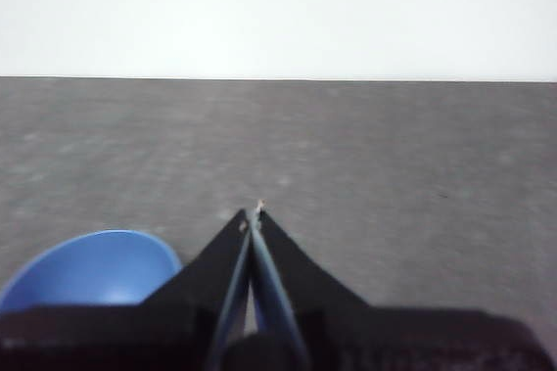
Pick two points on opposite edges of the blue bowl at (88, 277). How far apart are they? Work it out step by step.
Actual size ≈ 13.8 cm
Edge pixels: (13, 276), (180, 262)
Size in the image = √((180 − 13)² + (276 − 262)²) = 168 px
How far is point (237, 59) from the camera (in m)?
0.783
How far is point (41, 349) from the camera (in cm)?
5.2
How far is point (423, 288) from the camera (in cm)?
41.4
